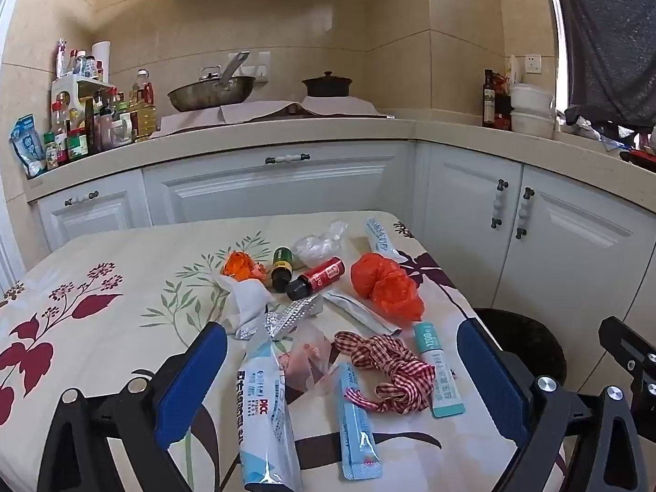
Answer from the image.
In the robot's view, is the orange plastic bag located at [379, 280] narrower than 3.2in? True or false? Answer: true
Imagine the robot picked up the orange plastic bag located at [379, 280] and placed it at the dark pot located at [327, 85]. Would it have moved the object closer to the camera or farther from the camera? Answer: farther
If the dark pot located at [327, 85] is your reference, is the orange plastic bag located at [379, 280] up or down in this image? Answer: down
